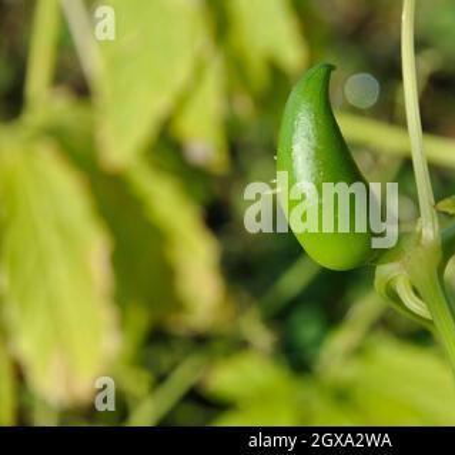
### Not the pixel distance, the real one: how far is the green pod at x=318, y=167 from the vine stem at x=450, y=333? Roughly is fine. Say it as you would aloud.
four centimetres

